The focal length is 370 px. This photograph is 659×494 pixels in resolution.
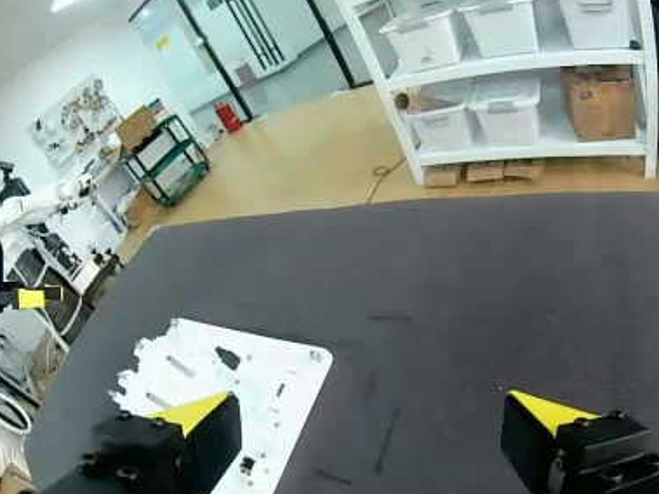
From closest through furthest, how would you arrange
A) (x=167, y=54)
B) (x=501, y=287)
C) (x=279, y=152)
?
(x=501, y=287)
(x=279, y=152)
(x=167, y=54)

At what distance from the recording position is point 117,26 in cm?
309.5

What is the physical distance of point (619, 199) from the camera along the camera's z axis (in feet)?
1.005

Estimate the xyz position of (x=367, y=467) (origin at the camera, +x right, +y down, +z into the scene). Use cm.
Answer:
(2.5, 17.5, 25.5)

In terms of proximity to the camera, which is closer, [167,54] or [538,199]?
[538,199]

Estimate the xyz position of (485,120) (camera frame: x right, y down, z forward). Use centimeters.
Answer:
(59.7, -50.9, 129.7)

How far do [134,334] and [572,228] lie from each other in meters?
0.685

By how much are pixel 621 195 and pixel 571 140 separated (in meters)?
1.139

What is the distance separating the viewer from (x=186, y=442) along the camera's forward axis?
0.266 ft

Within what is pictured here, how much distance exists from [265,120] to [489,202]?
362.9 centimetres

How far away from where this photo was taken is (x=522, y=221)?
0.355 m

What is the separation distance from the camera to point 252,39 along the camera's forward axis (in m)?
3.097

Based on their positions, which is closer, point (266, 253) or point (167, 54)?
point (266, 253)

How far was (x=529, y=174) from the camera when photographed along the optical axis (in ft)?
4.359

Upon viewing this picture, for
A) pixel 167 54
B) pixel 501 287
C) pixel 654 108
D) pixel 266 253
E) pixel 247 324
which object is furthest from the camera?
pixel 167 54

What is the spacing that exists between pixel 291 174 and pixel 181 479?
7.802 ft

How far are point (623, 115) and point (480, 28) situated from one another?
62.6 centimetres

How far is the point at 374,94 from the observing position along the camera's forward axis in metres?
2.774

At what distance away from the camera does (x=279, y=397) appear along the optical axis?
1.028ft

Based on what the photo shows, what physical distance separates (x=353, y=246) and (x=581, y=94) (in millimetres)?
1189

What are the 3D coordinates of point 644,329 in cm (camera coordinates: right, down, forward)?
(24.8, 6.3, 20.9)

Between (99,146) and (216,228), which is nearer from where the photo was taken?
(216,228)

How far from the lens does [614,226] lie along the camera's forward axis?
0.288m
